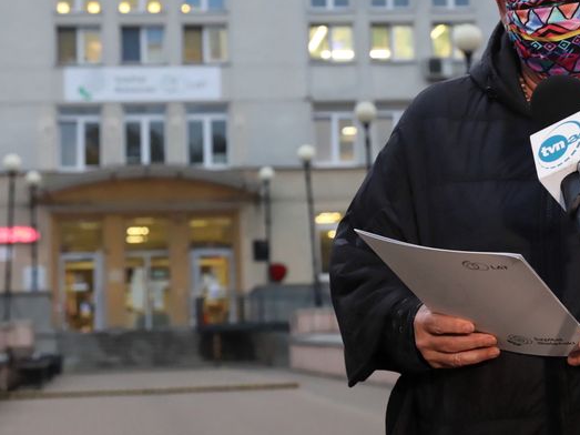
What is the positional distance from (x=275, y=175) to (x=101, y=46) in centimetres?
771

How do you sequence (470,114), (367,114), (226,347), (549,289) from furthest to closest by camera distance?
(226,347)
(367,114)
(470,114)
(549,289)

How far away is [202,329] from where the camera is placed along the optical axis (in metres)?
45.8

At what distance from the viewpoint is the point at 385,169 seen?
3.10 m

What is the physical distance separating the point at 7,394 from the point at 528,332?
25671 mm

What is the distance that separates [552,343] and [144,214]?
163ft

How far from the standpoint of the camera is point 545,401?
2.78 meters

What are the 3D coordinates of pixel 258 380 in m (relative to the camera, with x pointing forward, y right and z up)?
(30.37, -0.64, -3.38)

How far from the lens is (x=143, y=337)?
4778 centimetres

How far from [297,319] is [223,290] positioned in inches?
698

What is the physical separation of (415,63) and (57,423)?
35.1m

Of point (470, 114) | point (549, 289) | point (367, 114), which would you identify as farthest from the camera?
point (367, 114)

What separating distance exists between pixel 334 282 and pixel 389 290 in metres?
0.14

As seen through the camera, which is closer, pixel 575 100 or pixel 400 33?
pixel 575 100

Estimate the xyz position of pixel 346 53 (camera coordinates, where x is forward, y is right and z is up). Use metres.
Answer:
(52.19, 2.05, 5.94)

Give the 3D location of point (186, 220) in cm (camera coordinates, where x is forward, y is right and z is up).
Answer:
(5236, -373, -9)

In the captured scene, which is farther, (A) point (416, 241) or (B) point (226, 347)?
(B) point (226, 347)

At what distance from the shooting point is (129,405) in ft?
76.1

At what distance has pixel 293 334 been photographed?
3491 centimetres

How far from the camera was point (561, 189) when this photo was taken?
2568 millimetres

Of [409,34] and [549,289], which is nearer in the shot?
[549,289]

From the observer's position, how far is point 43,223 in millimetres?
50023

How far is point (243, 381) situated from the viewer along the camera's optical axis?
99.9 ft
